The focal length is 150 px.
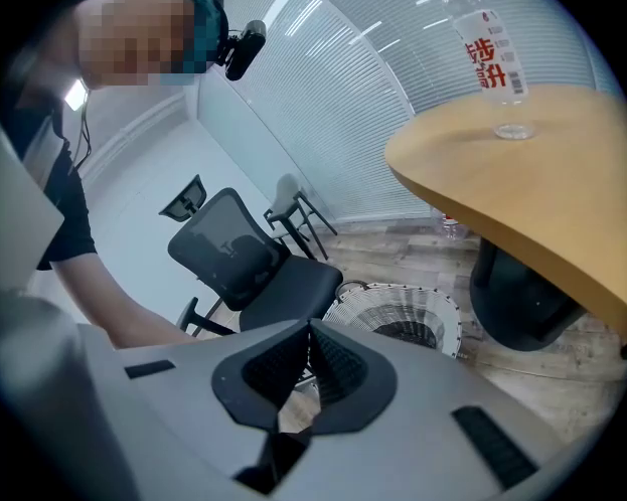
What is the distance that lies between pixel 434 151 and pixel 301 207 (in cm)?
109.2

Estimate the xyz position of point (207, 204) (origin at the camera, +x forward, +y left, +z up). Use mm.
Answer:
(743, 599, 258)

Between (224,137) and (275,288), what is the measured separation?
2.179m

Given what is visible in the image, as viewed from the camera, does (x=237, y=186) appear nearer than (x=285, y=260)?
No

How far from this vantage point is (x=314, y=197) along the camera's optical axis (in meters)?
1.653

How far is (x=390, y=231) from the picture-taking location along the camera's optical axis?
45.68 inches

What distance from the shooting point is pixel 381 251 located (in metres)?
1.101

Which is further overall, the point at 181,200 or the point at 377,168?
the point at 377,168

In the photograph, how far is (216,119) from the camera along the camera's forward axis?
1.389 meters

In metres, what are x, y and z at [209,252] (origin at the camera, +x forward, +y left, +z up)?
(0.743, 0.568, -0.010)

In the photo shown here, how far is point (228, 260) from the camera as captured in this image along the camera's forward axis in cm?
78.4

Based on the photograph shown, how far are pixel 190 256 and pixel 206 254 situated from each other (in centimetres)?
9.1

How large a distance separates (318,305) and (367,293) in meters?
0.180

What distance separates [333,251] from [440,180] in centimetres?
133.4

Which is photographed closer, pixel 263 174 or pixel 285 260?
pixel 285 260

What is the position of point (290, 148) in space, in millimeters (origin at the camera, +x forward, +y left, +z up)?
(1265, 219, 962)

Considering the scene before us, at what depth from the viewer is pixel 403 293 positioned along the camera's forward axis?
0.439 metres

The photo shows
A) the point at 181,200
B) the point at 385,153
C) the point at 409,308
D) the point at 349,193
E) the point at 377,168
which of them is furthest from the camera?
the point at 349,193

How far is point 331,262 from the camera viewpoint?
1376 mm

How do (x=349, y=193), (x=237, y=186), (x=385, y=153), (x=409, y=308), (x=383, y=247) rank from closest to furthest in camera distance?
(x=385, y=153) → (x=409, y=308) → (x=383, y=247) → (x=349, y=193) → (x=237, y=186)

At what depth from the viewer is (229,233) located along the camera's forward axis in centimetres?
78.9

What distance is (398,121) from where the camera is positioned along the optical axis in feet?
2.111

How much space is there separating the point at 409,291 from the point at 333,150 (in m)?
1.118
